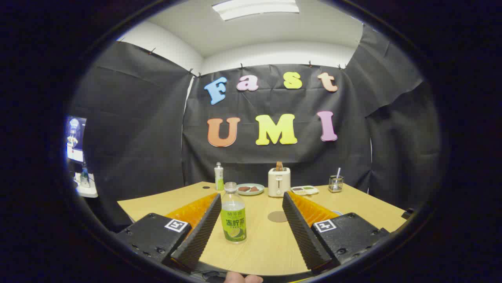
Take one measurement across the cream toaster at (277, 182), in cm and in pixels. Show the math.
Real size ≈ 11.3 cm
Edges: (268, 182), (290, 182)
Size in the image = 290 - 268 = 22 px
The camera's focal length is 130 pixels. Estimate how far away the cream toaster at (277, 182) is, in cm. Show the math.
Depth = focal length × real size / size in the image = 130 × 11.3 / 22 = 66.8 cm
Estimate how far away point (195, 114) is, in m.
1.04
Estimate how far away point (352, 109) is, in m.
0.88
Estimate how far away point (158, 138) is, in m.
0.74
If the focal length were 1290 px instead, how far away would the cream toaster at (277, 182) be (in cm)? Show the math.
Depth = focal length × real size / size in the image = 1290 × 11.3 / 22 = 662.6 cm
